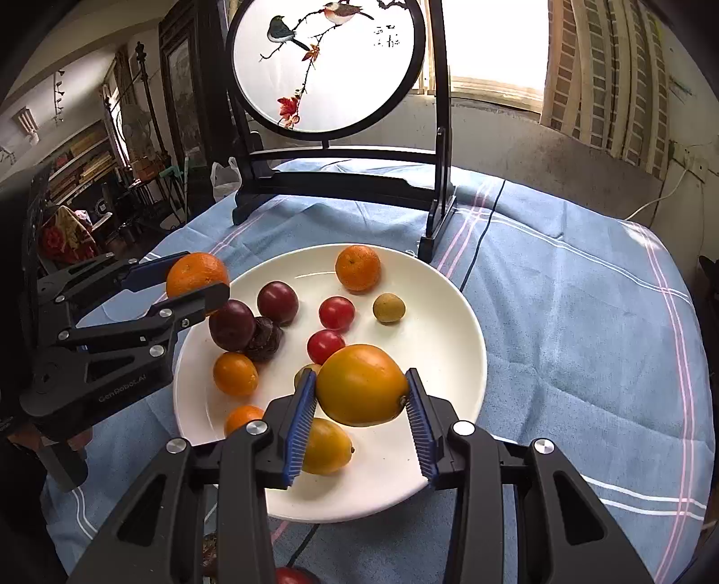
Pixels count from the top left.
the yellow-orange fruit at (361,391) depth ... 0.101 m
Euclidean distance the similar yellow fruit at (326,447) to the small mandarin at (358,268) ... 0.160 m
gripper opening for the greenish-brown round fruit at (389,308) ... 0.028 m
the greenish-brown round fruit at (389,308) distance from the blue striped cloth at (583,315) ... 0.218 m
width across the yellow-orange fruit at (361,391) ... 0.037 m
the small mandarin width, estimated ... 0.045 m
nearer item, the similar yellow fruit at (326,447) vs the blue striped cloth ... the similar yellow fruit
